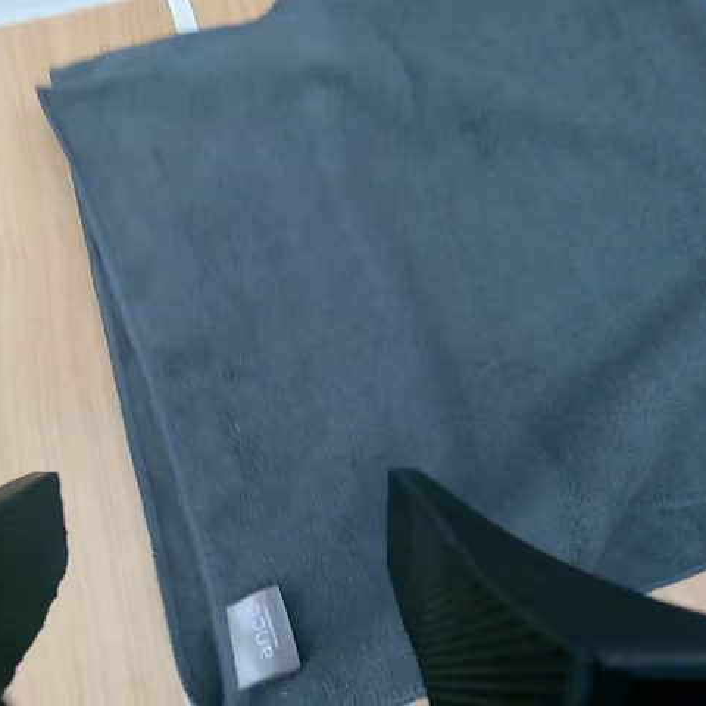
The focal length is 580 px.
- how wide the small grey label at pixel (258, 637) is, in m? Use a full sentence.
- To grasp the small grey label at pixel (258, 637), the gripper must open about 0.027 meters.
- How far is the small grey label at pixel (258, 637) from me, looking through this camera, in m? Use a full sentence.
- The distance between the lens and the small grey label at pixel (258, 637) is 0.253 meters.
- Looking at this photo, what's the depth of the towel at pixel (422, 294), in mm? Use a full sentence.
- The distance between the lens and the towel at pixel (422, 294) is 297 millimeters.
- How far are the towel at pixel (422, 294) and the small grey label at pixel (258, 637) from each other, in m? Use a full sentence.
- The actual distance between the towel at pixel (422, 294) and the small grey label at pixel (258, 637) is close to 0.183 meters.
